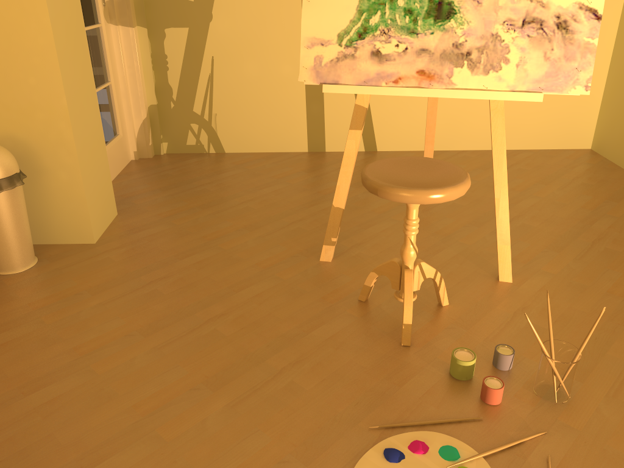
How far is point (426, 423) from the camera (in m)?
1.49
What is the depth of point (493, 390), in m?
1.54
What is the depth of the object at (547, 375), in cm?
156.6
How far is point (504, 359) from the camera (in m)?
1.68
